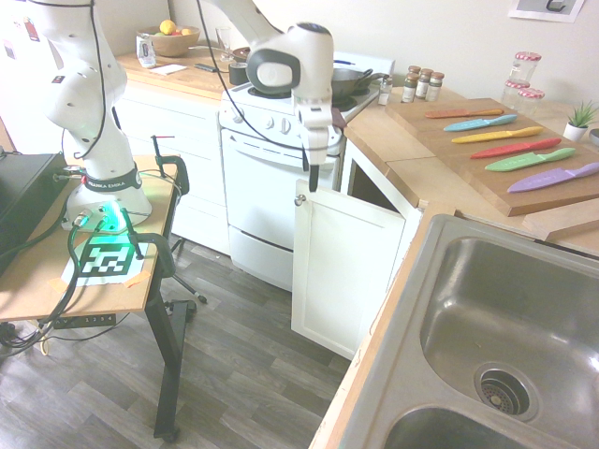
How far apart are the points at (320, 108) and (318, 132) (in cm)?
5.4
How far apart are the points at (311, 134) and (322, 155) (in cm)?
5.2
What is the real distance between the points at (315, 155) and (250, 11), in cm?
32.7
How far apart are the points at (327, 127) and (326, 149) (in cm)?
4.5
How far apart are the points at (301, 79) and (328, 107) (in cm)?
8.4
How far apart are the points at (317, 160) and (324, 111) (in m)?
0.101
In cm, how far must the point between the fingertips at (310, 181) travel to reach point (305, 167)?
4.4
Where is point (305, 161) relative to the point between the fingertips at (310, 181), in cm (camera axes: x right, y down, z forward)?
-1.2, -5.2, 0.9
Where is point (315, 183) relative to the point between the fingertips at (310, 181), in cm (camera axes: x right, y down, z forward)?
1.2, 1.3, -5.3
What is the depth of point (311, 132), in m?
0.767
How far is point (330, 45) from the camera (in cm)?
71.4
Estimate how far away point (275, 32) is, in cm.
80.1
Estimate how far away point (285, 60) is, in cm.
71.3
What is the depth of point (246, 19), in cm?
77.5
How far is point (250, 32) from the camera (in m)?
0.794
